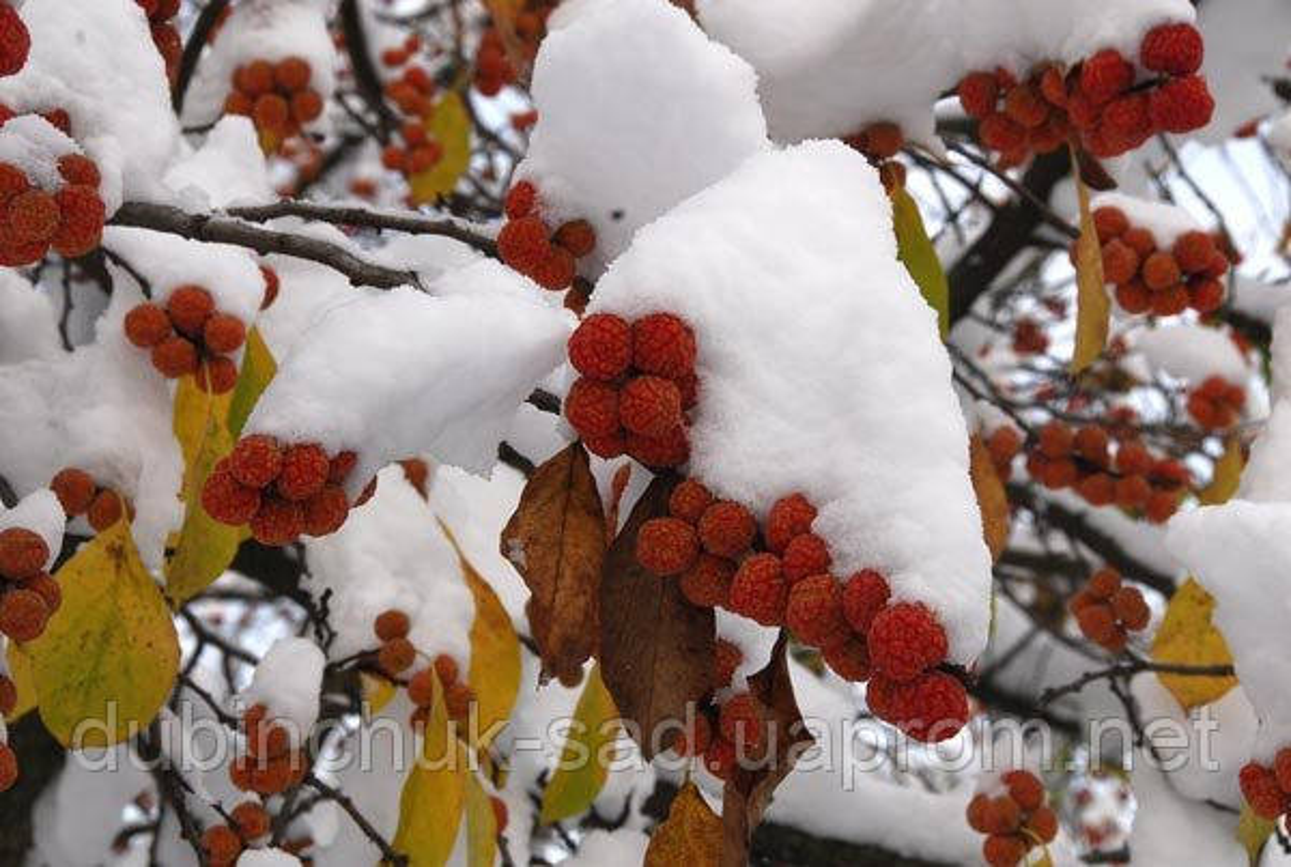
Does a 9 centimetres opening suffice to grasp the green leaf located at (104, 646) across its width? yes
Compute the real length of the brown dried leaf located at (650, 635). 7.8 centimetres
Grasp planning: width of the brown dried leaf located at (650, 635)? 3.3 centimetres
